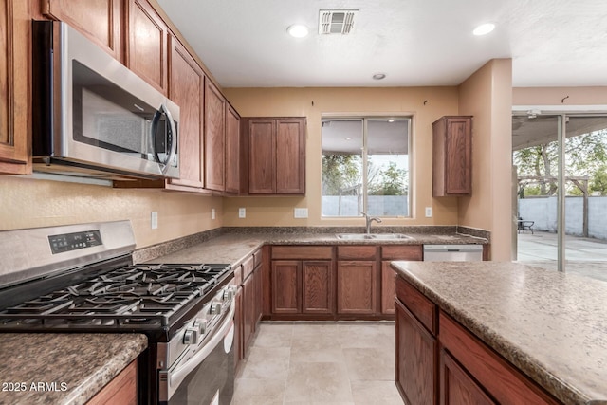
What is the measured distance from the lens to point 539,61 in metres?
2.98

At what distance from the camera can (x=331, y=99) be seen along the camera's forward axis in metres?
3.66

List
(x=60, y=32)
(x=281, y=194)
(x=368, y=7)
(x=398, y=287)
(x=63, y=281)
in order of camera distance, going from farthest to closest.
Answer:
(x=281, y=194) > (x=368, y=7) > (x=398, y=287) > (x=63, y=281) > (x=60, y=32)

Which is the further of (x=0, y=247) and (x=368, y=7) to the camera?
(x=368, y=7)

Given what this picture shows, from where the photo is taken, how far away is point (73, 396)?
0.58m

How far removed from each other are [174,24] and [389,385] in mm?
3177

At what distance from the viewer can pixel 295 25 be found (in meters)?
2.36

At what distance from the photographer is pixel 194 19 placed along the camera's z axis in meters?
2.31

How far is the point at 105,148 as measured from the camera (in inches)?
43.1

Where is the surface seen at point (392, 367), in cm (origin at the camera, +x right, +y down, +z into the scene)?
(68, 126, 226)

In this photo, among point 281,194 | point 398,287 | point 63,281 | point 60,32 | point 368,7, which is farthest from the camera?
point 281,194

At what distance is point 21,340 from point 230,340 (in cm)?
102

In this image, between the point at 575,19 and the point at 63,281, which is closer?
the point at 63,281

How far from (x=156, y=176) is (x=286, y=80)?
238cm

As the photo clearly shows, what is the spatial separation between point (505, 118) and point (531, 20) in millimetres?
866

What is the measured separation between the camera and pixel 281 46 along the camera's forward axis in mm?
2680

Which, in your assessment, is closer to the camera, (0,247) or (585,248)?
(0,247)

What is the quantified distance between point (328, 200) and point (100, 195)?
266 cm

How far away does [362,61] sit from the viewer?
296 cm

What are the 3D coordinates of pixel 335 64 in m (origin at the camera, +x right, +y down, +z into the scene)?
(0.33, -1.41, 3.04)

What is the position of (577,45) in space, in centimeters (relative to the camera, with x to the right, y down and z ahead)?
(248, -142, 268)

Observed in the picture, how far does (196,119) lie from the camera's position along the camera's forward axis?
2158 mm

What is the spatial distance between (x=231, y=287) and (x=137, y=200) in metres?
0.90
